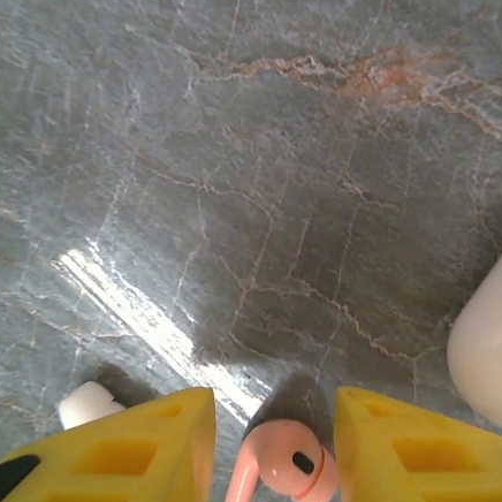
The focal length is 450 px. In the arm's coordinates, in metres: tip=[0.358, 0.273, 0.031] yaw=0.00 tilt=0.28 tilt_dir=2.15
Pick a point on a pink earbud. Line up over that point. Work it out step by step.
Pink earbud: pixel (282, 451)
Where the gripper would land: (282, 377)
Gap right in the picture ~ 0.001 m
Gap up in the picture ~ -0.014 m
Picture right, in the arm's axes = (cos(yaw), sin(yaw)) = (cos(0.00), sin(0.00)) = (1.000, 0.000)
Picture up, in the arm's axes = (-sin(yaw), cos(yaw)) = (0.000, 1.000)
Move = gap right * picture right + gap up * picture up = 0.001 * (1.000, 0.000) + (-0.014) * (0.000, 1.000) = (0.001, -0.014) m
Target = tip + move = (0.358, 0.273) + (0.001, -0.014) = (0.359, 0.259) m
Length of the move = sqrt(0.001**2 + (-0.014)**2) = 0.014 m
Lined up to begin with (within 0.02 m)? 0.014 < 0.02, so yes
